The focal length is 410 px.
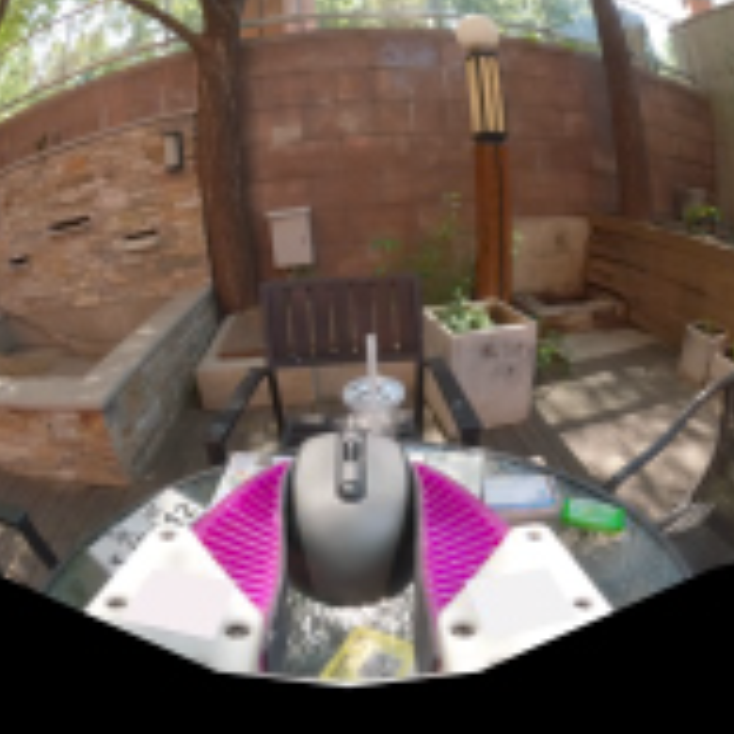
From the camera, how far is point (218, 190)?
2.694m

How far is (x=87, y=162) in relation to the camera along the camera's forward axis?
2528 mm

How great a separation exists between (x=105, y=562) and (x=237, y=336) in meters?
2.245

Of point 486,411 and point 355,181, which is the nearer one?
point 486,411

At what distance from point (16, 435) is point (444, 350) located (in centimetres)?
213.4

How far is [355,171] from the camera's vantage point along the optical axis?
3093mm

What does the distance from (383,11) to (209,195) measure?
7.377 feet

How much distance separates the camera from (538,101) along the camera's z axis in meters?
2.900

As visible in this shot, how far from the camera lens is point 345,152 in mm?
3024

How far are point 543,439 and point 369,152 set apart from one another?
8.411 feet

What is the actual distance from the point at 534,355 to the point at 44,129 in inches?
175.71

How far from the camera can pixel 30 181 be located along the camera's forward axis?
2.486 m

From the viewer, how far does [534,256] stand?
329.6cm

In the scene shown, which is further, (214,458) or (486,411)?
(486,411)

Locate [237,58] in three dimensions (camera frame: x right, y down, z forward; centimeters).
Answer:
(-102.8, -243.2, 248.7)

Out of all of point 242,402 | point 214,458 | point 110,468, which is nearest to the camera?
point 214,458

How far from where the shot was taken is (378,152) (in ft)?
10.007

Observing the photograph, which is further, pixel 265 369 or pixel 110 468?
pixel 110 468

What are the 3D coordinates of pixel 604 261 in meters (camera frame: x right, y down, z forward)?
(2.095, -0.854, 3.084)

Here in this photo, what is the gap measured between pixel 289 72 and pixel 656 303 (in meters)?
3.458

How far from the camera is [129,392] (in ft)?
5.442

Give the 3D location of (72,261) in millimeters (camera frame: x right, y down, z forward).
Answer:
(-2585, -847, 2851)

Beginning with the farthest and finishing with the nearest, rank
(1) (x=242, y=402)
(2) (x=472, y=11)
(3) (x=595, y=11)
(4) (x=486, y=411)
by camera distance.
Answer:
(2) (x=472, y=11), (3) (x=595, y=11), (4) (x=486, y=411), (1) (x=242, y=402)
